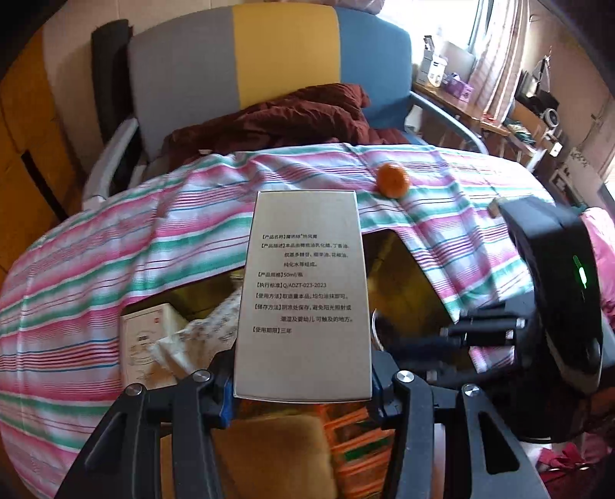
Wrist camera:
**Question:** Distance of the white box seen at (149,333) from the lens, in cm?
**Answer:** 15.0 centimetres

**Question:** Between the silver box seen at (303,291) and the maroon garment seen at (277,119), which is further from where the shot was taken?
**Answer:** The maroon garment

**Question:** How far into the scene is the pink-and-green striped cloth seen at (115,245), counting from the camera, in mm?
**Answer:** 249 millimetres

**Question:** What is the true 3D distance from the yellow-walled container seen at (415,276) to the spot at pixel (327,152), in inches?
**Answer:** 10.4 inches

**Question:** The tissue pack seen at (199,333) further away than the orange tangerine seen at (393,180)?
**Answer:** No

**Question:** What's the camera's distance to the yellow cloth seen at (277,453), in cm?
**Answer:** 10.8 centimetres

